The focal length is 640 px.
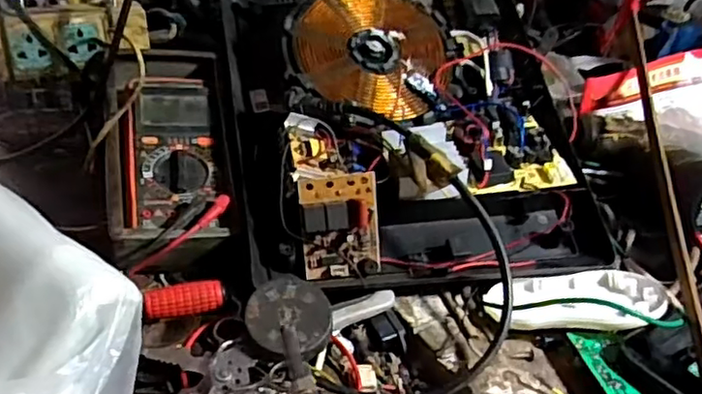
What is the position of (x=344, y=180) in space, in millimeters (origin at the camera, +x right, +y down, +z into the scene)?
(-6, -11, 475)

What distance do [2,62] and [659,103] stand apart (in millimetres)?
638

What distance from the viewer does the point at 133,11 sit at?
1.897 feet

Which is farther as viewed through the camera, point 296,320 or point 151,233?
point 151,233

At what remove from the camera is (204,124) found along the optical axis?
55.9 cm

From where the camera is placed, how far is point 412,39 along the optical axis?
24.01 inches

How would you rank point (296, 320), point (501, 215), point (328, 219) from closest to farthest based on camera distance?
point (296, 320), point (328, 219), point (501, 215)

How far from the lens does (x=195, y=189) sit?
0.51 m

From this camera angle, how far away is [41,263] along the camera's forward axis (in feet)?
1.02

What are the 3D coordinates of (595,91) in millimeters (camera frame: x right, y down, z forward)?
(242, -103, 662)

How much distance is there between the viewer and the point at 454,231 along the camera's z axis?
0.50 meters

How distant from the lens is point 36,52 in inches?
21.62

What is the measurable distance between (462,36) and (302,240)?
28.2cm

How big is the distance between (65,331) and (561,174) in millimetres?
384

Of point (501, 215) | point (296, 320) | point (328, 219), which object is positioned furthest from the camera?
point (501, 215)

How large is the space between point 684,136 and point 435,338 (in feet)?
1.14

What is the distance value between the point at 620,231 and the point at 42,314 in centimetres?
44.6

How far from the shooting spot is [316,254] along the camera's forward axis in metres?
0.48

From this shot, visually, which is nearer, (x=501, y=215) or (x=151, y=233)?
(x=151, y=233)

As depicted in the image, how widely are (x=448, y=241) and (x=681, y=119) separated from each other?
1.083 ft

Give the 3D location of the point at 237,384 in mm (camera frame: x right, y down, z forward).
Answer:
(-72, 118, 388)

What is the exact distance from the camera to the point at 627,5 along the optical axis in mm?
710
